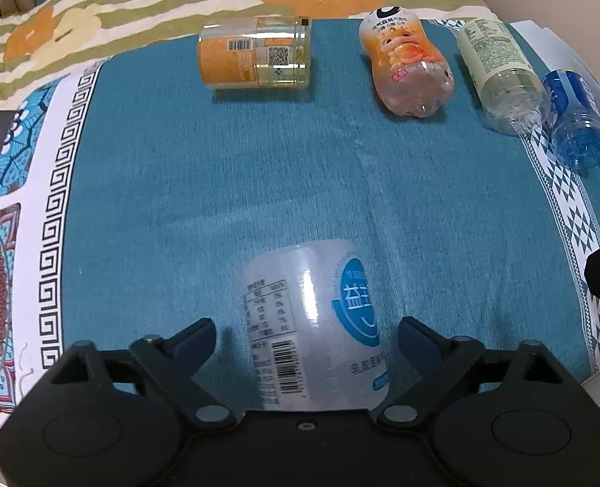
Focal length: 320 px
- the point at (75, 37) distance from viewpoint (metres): 0.56
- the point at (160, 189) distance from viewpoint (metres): 0.21
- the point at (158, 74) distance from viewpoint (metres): 0.25
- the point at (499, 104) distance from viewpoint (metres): 0.22
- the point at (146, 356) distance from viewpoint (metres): 0.08
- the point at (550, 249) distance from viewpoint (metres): 0.20
